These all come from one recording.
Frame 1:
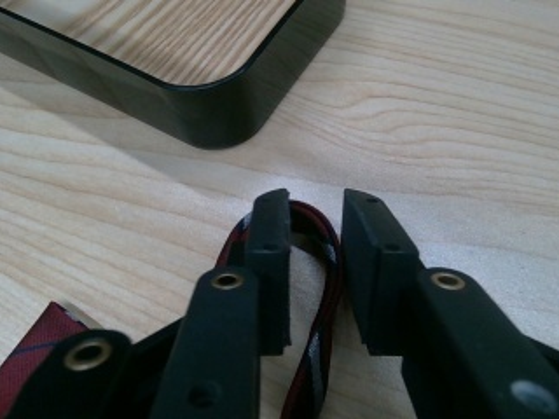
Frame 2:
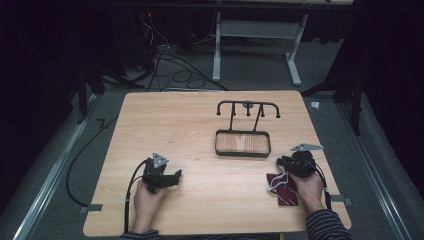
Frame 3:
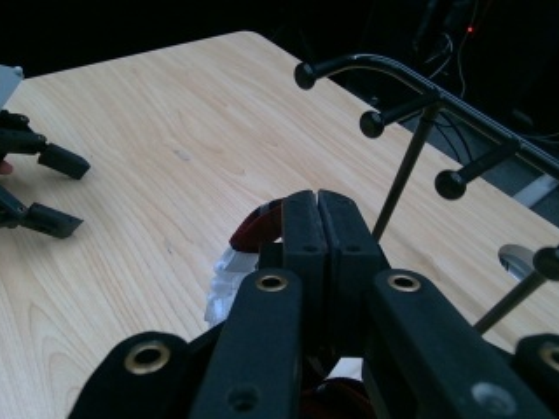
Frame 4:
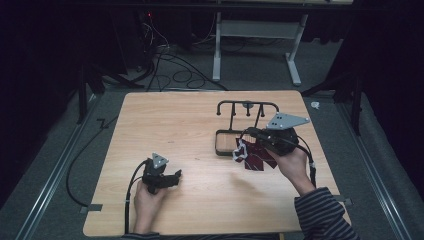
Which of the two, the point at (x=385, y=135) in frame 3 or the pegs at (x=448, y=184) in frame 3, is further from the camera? The point at (x=385, y=135) in frame 3.
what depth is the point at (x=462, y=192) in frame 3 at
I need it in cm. 14.7 centimetres.
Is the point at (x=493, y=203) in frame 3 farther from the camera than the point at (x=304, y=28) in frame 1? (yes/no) Yes.
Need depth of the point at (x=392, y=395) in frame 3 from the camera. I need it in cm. 6.7 centimetres.
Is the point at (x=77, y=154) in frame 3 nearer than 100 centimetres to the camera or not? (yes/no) Yes.
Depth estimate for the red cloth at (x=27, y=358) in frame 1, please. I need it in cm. 9.5 centimetres.
